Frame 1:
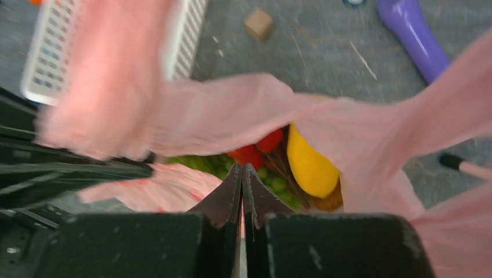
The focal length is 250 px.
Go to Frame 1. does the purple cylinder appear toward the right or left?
Right.
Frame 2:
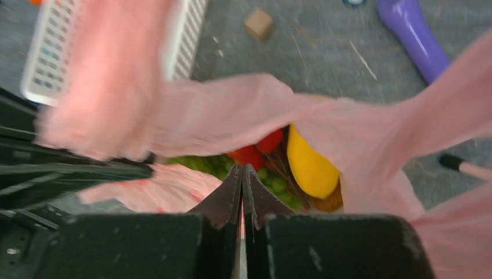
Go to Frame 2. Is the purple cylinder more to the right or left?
Right.
